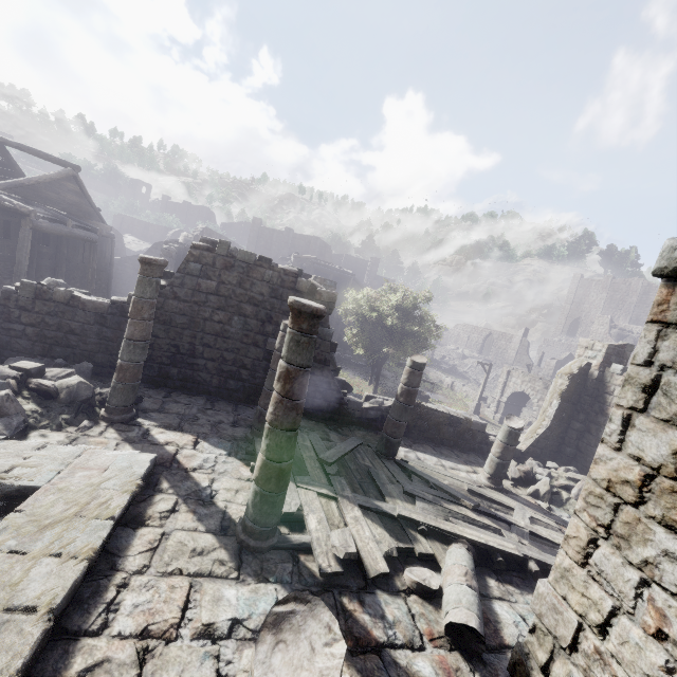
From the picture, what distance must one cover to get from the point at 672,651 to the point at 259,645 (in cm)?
268

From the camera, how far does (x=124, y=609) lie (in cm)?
395

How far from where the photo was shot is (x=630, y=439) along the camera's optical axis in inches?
108

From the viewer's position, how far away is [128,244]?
45.5 meters

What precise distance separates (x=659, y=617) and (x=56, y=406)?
9957mm

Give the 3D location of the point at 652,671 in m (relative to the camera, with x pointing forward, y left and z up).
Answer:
(2.30, -2.14, -2.27)

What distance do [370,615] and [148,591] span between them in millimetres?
2995

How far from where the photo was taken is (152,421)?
8.44m

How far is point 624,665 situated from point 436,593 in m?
3.60

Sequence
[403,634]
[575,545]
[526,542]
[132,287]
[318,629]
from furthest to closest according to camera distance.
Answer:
[132,287] > [526,542] > [403,634] > [575,545] > [318,629]

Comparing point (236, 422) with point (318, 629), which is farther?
point (236, 422)

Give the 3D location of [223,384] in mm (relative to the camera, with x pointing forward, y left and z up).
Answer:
(11031, 3740, -1500)

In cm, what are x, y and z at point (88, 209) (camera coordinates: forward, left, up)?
(2178, 1610, 827)

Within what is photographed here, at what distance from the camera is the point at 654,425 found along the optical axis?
2598 millimetres

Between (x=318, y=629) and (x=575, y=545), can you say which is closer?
(x=318, y=629)

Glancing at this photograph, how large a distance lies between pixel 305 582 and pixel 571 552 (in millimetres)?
3698

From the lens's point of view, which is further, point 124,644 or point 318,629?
point 124,644

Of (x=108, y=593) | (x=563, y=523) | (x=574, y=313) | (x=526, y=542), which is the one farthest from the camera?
(x=574, y=313)

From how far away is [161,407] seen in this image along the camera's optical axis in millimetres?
9273

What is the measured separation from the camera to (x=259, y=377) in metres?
11.2

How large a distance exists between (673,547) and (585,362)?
1350 cm

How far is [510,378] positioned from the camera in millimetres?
29688

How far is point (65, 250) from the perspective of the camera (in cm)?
2016
